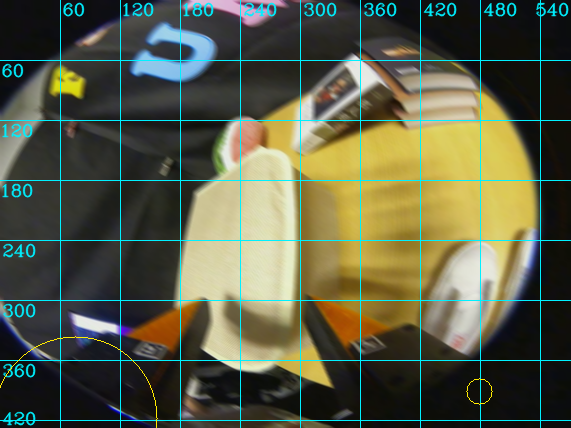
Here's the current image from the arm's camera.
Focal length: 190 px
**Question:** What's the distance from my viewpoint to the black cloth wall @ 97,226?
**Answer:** 61.3 centimeters

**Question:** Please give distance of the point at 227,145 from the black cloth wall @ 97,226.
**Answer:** 80.5 centimeters

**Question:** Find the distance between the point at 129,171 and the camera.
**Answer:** 75.7 centimeters

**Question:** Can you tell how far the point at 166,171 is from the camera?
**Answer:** 90.5 centimeters

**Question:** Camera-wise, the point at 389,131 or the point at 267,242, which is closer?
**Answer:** the point at 267,242

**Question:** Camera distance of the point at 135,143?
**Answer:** 75.3 centimeters

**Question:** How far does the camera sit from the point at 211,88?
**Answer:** 54.6 centimeters

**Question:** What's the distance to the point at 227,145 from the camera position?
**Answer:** 49.1 centimeters

